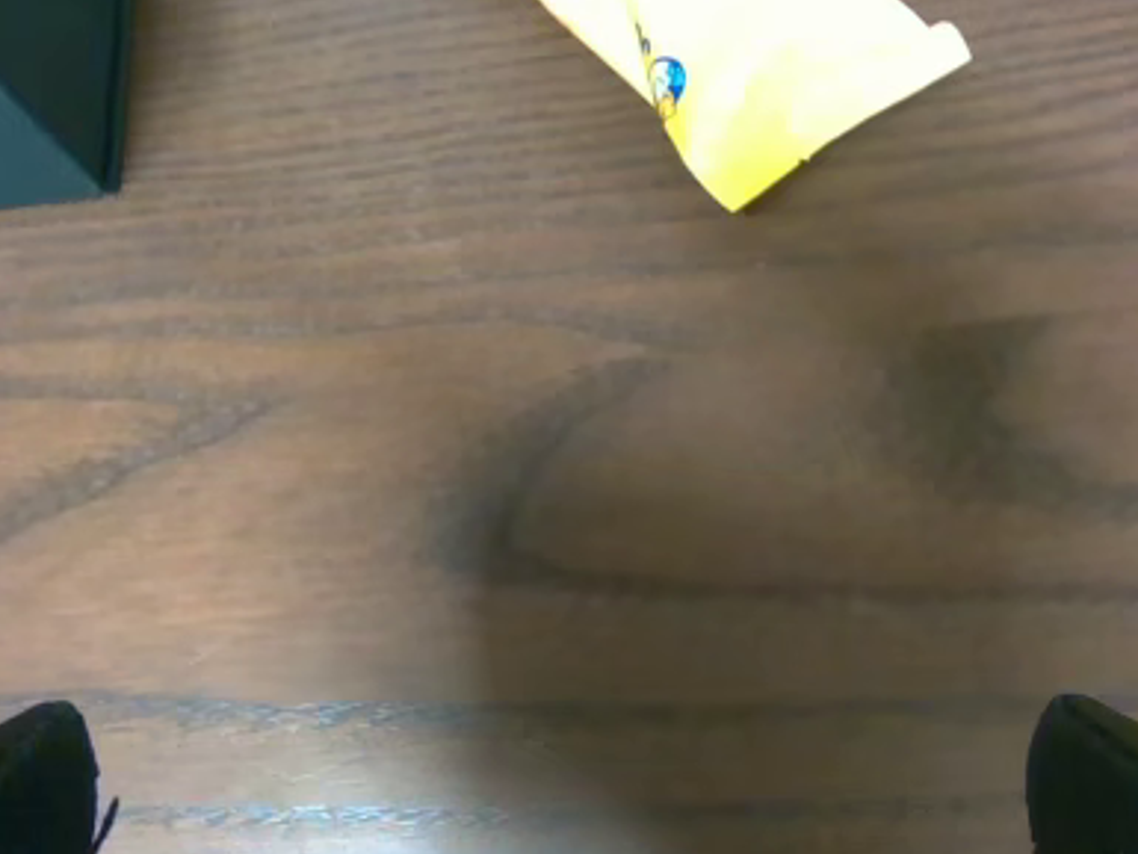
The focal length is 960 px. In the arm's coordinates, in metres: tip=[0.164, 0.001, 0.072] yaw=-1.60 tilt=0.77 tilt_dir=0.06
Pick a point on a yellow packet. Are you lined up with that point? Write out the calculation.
Yellow packet: pixel (737, 16)
Going straight down, the gripper lands at: (587, 769)
Offset right in the picture: about 0.032 m
Offset up in the picture: about 0.140 m
Picture right, in the arm's axes = (cos(yaw), sin(yaw)) = (cos(-1.60), sin(-1.60)) = (-0.029, -1.000)
Picture up, in the arm's axes = (-sin(yaw), cos(yaw)) = (1.000, -0.029)
Move = offset right * picture right + offset up * picture up = 0.032 * (-0.029, -1.000) + 0.140 * (1.000, -0.029) = (0.139, -0.036) m
Goal = tip + move = (0.164, 0.001) + (0.139, -0.036) = (0.303, -0.035) m
Distance to move = sqrt(0.139^2 + (-0.036)^2) = 0.144 m
Lined up (within 0.02 m)? 0.144 >= 0.02, so no
